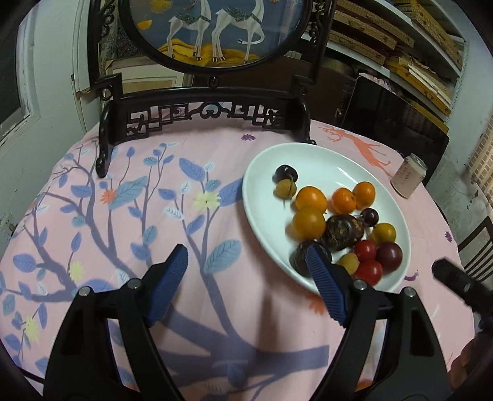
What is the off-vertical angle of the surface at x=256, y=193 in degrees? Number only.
45
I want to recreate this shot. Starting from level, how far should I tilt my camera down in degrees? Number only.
47
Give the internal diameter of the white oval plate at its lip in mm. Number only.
250
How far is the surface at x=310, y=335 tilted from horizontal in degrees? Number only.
0
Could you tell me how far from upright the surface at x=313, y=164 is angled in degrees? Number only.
63
